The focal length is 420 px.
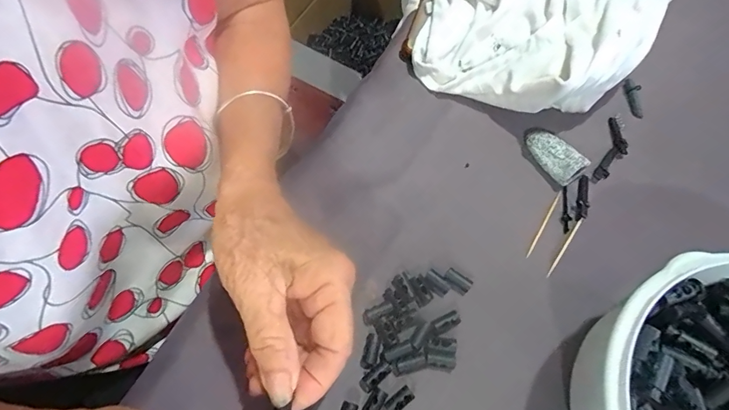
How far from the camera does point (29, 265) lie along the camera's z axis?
0.655 feet

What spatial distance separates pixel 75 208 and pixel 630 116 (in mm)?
398

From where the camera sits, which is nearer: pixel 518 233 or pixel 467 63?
pixel 518 233

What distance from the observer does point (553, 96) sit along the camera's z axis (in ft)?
0.981

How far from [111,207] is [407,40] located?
0.263 m

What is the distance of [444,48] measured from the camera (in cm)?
37.8

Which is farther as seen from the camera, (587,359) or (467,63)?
(467,63)

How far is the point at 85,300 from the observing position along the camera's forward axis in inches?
9.57

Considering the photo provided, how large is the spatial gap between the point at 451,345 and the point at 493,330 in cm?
3.3

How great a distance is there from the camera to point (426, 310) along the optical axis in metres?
0.279

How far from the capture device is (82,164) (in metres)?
0.209

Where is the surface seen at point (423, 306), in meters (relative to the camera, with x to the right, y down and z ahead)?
(0.040, 0.068, 0.280)

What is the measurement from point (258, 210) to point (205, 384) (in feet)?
0.462

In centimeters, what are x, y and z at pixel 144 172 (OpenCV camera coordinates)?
(-12.3, -1.8, 23.1)

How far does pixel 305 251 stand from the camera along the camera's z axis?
0.693 feet

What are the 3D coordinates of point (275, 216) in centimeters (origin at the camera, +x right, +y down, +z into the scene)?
(-4.7, 0.6, 22.0)

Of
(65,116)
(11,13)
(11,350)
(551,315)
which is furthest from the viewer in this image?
(551,315)

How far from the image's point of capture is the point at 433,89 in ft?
1.148

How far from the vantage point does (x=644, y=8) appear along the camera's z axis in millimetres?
330

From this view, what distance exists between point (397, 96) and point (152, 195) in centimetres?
20.5

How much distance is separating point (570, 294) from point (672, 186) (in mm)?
136

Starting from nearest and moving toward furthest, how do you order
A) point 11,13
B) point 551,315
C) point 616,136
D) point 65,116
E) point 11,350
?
point 11,13 → point 65,116 → point 11,350 → point 551,315 → point 616,136

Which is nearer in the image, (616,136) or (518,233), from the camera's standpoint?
(518,233)
